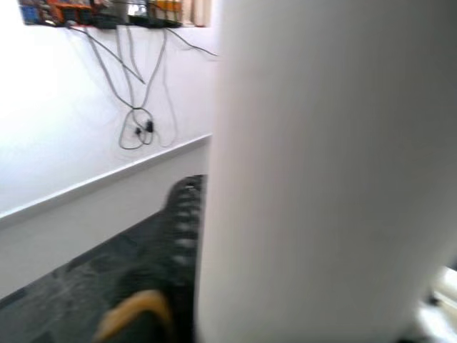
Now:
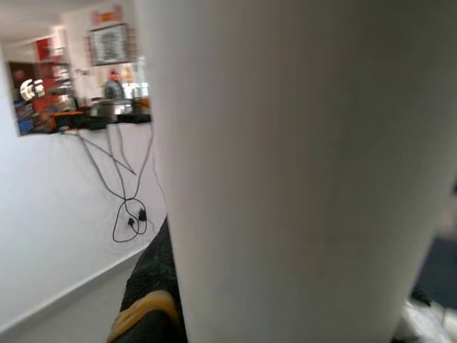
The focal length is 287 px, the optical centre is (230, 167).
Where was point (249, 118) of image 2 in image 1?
out of view
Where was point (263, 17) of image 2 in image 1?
out of view
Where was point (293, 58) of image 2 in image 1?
out of view
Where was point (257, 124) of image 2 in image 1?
out of view
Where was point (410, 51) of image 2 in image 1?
out of view
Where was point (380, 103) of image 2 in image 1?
out of view
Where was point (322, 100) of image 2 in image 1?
out of view
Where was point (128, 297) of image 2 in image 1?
on the gripper
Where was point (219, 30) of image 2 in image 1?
out of view
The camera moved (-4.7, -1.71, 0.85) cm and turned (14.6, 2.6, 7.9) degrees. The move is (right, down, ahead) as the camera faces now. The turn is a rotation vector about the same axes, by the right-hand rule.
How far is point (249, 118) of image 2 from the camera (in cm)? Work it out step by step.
In image 1: out of view, so can't triangulate
Depth by eye ≈ 5.0 cm
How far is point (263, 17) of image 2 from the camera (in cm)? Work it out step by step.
In image 1: out of view, so can't triangulate
Depth by eye ≈ 4.5 cm
